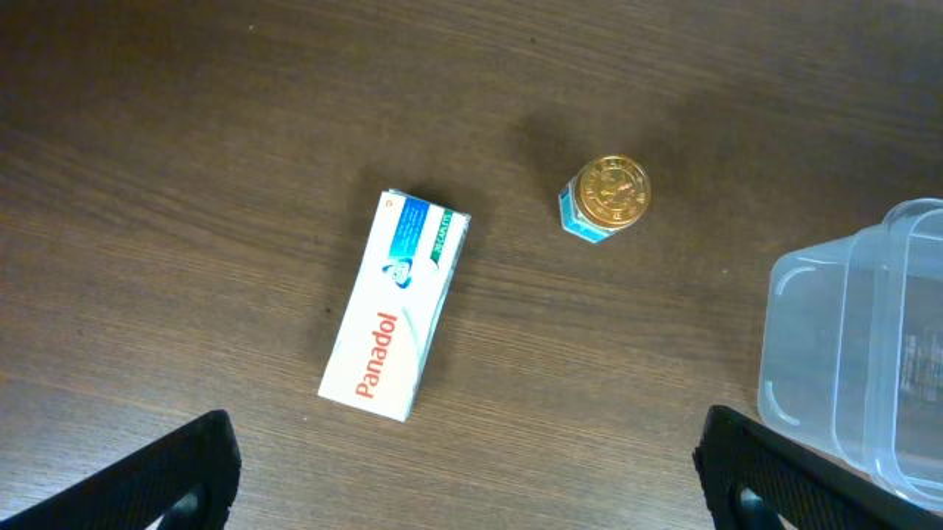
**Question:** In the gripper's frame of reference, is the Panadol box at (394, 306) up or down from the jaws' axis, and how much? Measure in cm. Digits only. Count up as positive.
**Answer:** -6.4

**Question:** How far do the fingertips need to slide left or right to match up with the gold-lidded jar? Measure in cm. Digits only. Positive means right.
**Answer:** +7.2

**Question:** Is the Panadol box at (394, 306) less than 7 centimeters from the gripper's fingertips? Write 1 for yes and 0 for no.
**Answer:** 0

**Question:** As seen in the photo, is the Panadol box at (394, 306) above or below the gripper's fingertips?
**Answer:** above

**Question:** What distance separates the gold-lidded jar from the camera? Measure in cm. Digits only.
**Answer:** 25.5

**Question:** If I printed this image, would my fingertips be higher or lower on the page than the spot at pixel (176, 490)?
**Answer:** higher

